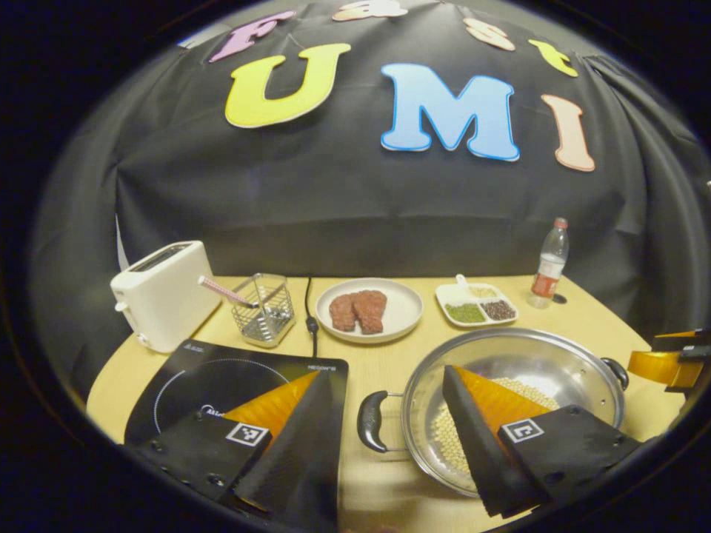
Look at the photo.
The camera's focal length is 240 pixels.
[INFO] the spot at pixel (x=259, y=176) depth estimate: 0.524 m
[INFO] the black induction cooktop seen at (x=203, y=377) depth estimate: 0.241 m
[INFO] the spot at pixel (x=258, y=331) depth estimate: 0.390 m
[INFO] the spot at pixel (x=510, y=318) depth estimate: 0.387 m
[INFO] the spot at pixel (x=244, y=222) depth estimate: 0.573 m
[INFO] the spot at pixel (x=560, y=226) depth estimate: 0.368 m
